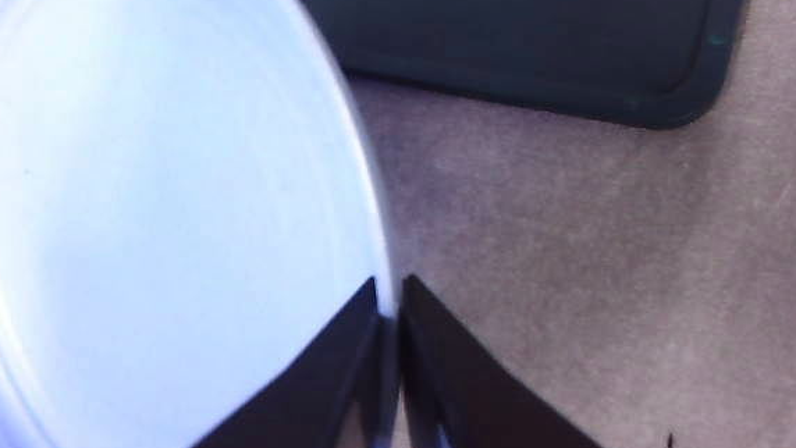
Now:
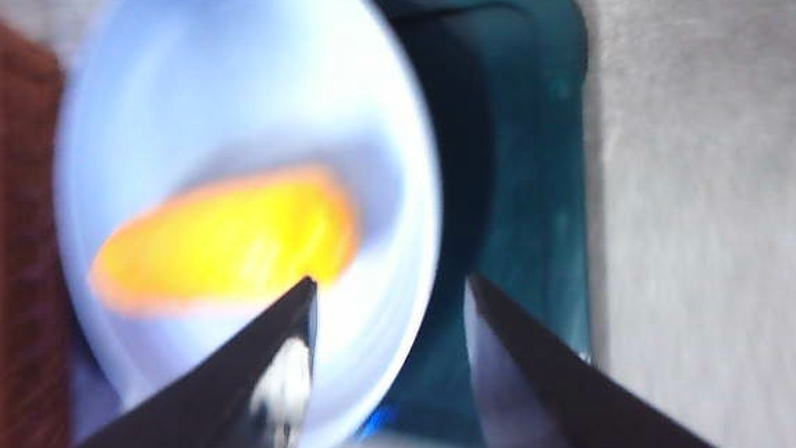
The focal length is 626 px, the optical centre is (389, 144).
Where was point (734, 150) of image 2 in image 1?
out of view
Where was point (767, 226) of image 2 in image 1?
out of view
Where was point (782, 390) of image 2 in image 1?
out of view
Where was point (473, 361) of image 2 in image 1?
on the gripper
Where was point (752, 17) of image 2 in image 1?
out of view
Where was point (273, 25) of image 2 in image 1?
out of view
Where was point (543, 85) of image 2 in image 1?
out of view
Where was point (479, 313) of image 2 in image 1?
on the gripper
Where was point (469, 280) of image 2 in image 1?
on the gripper
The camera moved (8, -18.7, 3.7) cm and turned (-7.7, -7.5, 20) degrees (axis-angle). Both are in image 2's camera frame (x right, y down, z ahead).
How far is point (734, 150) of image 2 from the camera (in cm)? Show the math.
Same point in image 1: out of view, so can't triangulate
Depth by eye ≈ 17.7 cm
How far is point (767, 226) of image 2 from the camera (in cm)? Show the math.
Same point in image 1: out of view, so can't triangulate
Depth by eye ≈ 17.2 cm
